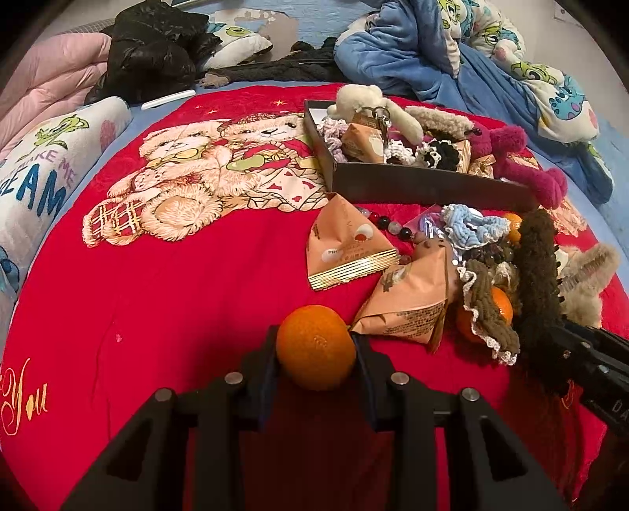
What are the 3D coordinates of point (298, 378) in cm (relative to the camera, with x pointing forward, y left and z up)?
(9.0, 0.7, -4.4)

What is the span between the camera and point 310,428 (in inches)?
3.61

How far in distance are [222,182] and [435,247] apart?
180 millimetres

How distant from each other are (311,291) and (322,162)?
0.130 m

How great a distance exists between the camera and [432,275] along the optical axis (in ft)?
0.360

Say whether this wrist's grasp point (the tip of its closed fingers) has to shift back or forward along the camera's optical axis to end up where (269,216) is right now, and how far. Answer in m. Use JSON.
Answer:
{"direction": "forward", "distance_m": 0.038}

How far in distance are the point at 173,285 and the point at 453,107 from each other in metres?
0.805

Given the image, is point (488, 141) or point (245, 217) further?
point (488, 141)

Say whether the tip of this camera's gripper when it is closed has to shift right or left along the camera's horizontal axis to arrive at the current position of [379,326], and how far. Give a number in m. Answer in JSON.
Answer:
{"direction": "right", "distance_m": 0.030}

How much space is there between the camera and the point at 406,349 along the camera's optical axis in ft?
0.386

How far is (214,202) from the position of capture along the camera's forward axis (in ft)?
0.573

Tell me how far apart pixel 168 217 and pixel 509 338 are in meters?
0.243

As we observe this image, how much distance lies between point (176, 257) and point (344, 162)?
13.5 centimetres

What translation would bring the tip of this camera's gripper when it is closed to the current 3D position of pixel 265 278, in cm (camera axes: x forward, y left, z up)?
(0.7, 2.8, 3.0)

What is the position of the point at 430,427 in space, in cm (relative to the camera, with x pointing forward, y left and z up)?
(5.3, -3.3, -4.5)

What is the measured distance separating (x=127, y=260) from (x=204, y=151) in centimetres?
17.0

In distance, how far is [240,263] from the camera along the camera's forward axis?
0.464 ft

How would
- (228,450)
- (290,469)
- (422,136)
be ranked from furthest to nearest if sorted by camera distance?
(422,136), (290,469), (228,450)

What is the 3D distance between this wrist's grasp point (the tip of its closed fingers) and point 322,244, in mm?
50

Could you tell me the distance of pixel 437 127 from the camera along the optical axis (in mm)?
219

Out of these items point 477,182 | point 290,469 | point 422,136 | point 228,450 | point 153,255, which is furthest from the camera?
point 422,136

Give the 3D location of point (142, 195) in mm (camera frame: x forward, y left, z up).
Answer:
(180, 167, 72)

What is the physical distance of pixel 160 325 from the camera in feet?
0.363

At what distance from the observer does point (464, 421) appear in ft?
0.176

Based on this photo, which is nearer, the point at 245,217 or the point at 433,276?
the point at 433,276

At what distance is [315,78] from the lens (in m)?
0.626

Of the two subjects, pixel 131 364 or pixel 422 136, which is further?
pixel 422 136
